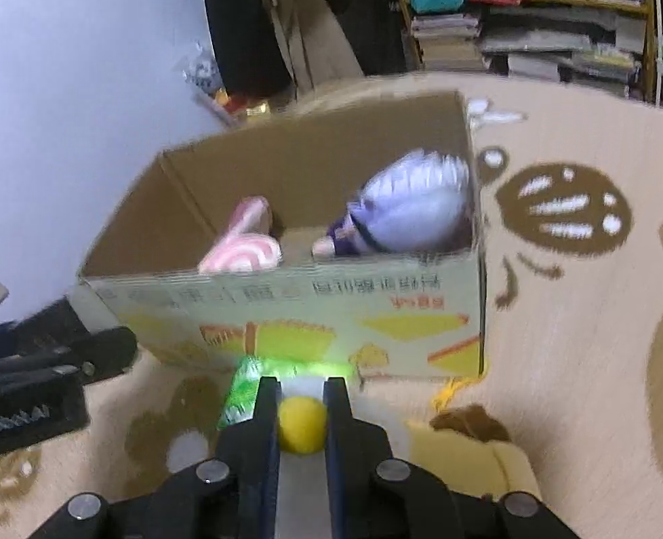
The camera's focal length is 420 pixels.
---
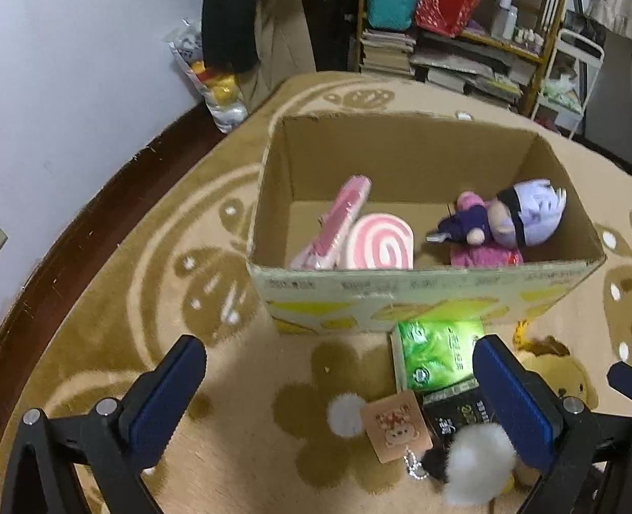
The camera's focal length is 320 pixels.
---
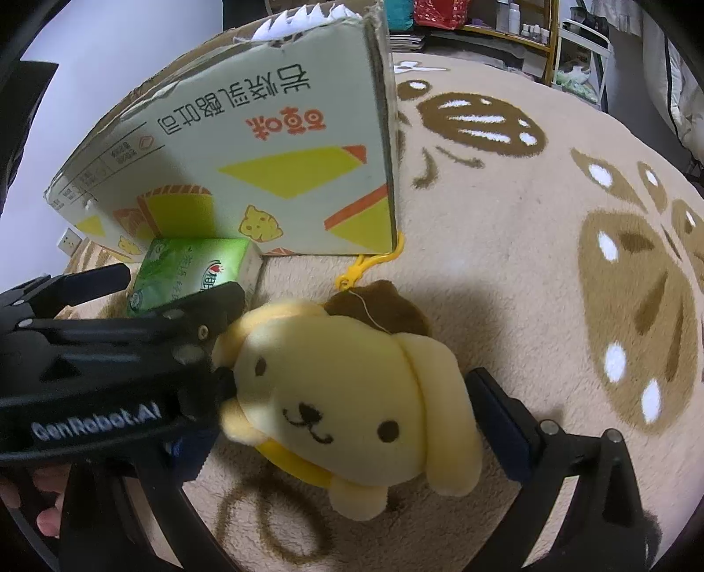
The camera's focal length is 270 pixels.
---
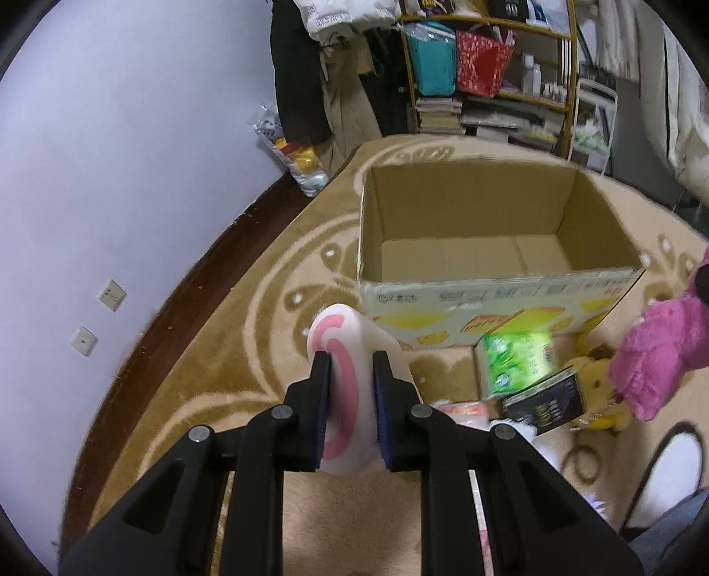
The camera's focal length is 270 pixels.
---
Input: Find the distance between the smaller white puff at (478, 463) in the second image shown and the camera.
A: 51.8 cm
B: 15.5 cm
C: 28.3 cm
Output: B
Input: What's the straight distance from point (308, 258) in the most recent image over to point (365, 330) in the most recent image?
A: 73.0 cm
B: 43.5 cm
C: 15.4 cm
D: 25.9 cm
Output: D
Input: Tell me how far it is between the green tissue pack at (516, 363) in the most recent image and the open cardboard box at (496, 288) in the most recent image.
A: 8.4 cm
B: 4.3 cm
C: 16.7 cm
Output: A
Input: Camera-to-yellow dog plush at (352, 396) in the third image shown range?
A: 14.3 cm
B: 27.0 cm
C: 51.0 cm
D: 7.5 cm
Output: D
